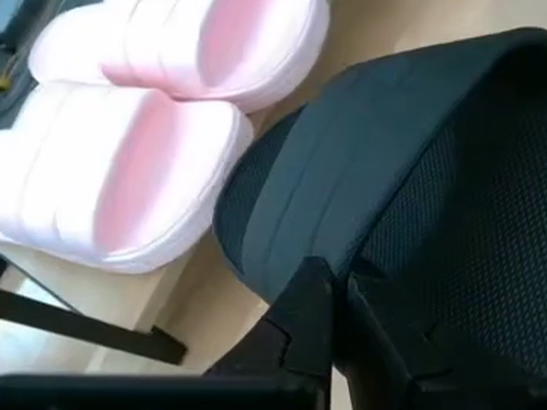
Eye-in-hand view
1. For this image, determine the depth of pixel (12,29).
297.7cm
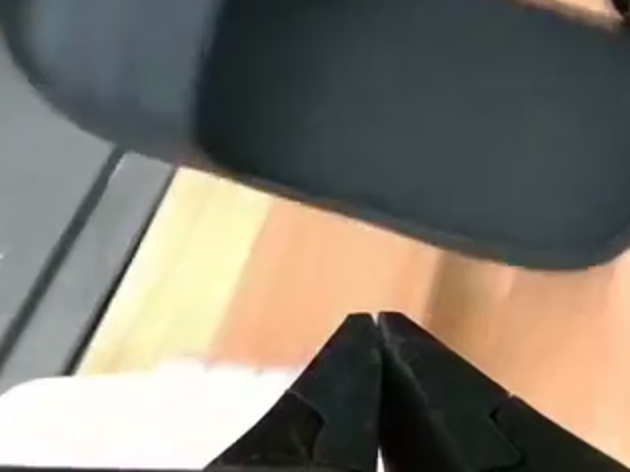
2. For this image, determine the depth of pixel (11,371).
179.9cm
